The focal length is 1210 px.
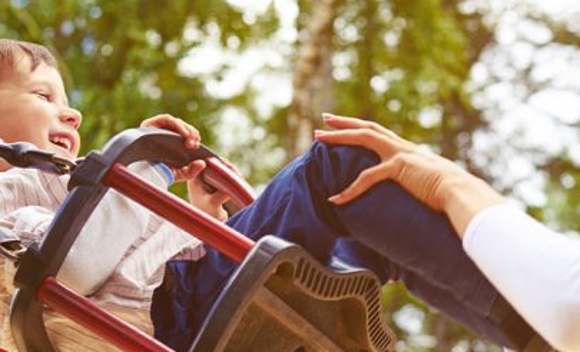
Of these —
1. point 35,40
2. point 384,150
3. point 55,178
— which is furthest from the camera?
point 35,40

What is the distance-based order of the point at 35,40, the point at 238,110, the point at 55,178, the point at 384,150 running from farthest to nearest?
the point at 238,110, the point at 35,40, the point at 55,178, the point at 384,150

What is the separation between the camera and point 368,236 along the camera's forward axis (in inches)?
57.2

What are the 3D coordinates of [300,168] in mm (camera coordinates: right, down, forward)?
(13, -10, 1565)

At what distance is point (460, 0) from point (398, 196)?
976 centimetres

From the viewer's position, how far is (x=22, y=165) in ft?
4.82

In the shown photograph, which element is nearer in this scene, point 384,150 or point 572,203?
point 384,150

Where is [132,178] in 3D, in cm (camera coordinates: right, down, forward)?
(-17, 0, 135)

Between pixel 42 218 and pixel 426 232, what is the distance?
0.57m

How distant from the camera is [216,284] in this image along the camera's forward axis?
5.44 feet

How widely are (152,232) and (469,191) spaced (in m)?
0.58

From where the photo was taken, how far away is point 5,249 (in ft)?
4.65

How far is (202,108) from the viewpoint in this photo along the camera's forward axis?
8.68 meters

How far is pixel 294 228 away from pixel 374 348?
0.60ft

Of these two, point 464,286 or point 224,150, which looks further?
point 224,150

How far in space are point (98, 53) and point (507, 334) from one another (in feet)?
26.0

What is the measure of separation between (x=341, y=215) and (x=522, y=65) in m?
9.35

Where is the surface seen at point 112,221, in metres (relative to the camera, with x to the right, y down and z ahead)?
(-0.22, 0.06, 1.56)

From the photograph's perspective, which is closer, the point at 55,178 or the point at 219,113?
the point at 55,178

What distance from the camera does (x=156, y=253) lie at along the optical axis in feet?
5.59

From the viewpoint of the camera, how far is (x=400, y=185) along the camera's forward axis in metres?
1.41

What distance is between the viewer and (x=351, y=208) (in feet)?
4.78

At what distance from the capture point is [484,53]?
425 inches
